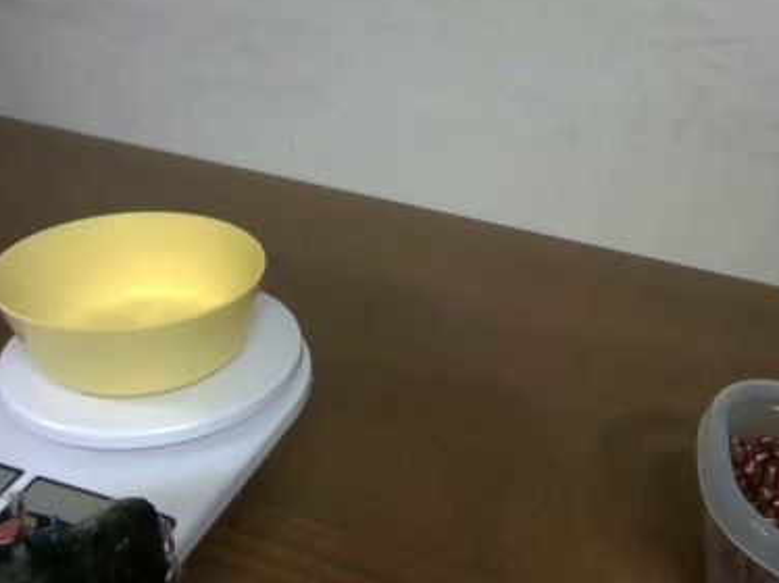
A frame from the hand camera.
Prompt: Would moving the gripper ahead by 700 millimetres leave its fingertips short of the bowl at (119, 290)? Answer yes or no.
Response: No.

Prompt: What's the sideways direction that gets the gripper clear of the scale at (9, 436)?
Response: Right.

Prompt: Keeping the gripper fixed, which way in the image must the bowl at (119, 290) be moved to line up with it: left or right?
Response: Right.

Prompt: Answer up or down. In the frame, which way is the bowl at (119, 290) from the scale at (9, 436)?
Response: Up.

